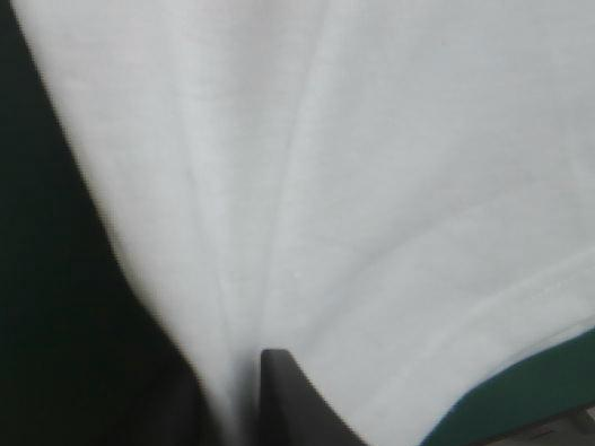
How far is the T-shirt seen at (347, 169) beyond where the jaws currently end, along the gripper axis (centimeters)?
5.2 centimeters.

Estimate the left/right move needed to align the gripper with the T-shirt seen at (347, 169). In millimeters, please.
Approximately 32 millimeters right.

